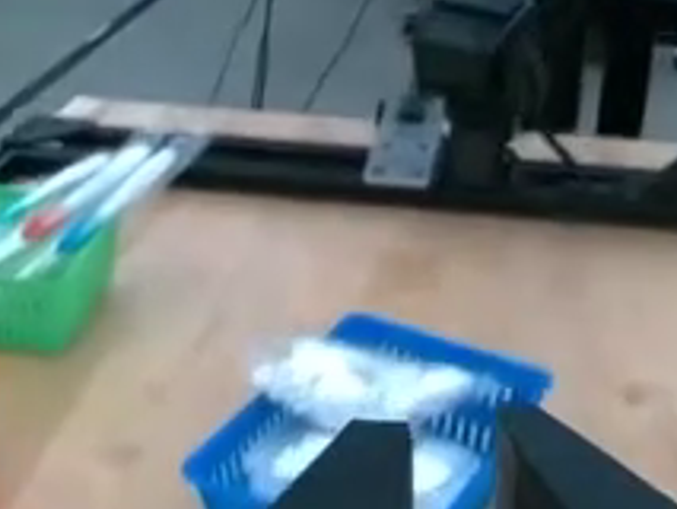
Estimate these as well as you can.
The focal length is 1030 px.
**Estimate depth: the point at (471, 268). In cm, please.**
Somewhere near 70.0 centimeters.

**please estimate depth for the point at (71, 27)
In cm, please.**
Its depth is about 397.6 centimeters.

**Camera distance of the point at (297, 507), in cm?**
The point at (297, 507) sits about 7.9 centimeters away.

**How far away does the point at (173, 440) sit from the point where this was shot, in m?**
Maybe 0.532 meters.

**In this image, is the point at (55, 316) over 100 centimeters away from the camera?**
no

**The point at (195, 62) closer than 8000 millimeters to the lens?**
yes

